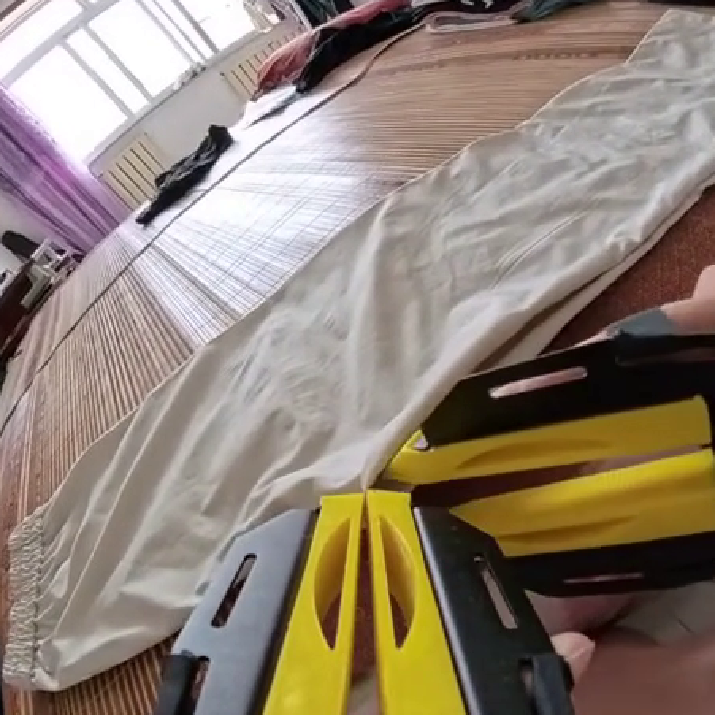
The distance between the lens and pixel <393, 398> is 60.4cm.
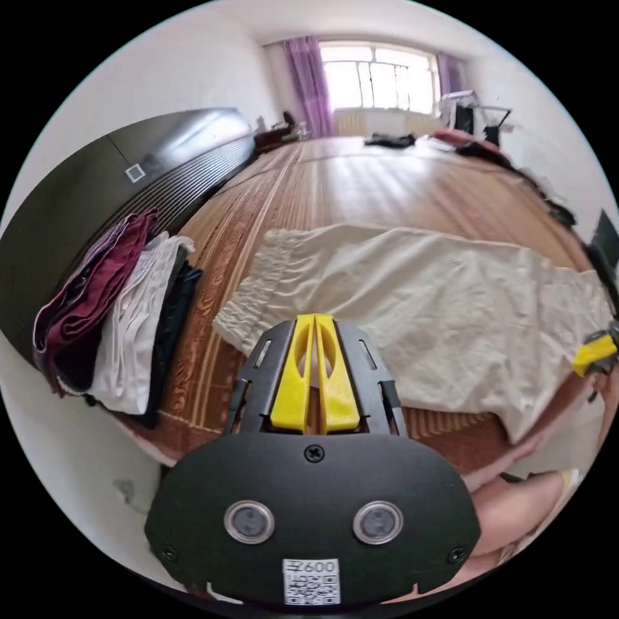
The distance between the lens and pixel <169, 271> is 48.1cm.
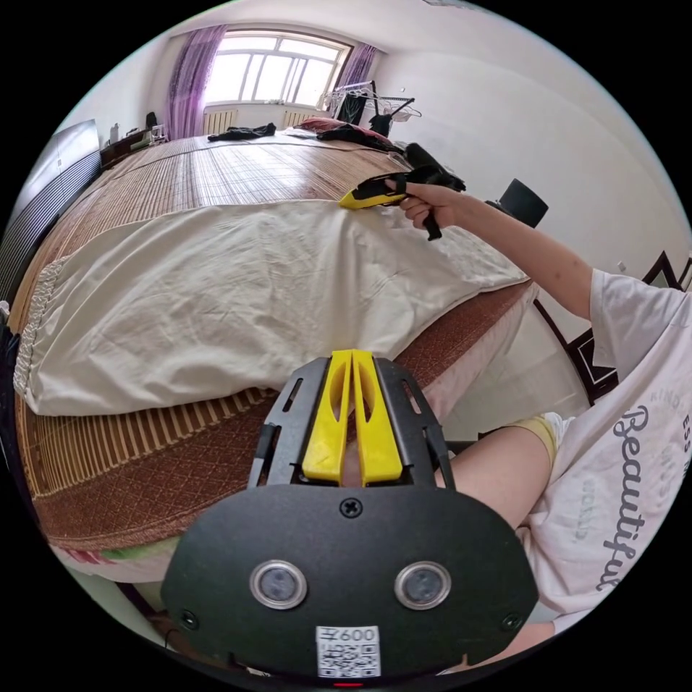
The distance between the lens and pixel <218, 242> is 44.0cm.
